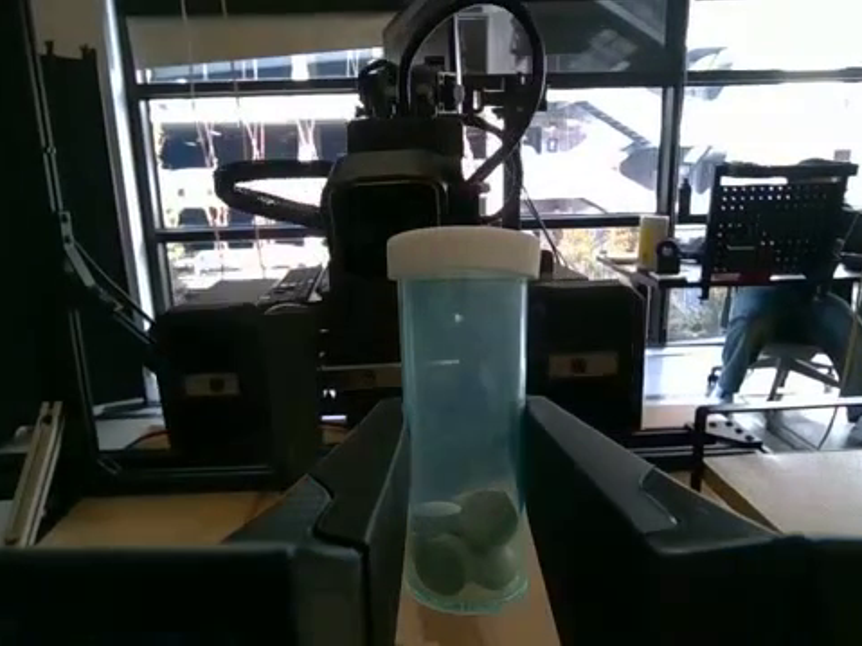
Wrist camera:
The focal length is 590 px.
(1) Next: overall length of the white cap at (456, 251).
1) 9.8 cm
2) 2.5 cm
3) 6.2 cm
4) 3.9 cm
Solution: 2)
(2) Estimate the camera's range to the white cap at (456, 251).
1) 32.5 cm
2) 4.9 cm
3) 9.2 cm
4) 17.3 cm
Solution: 3)
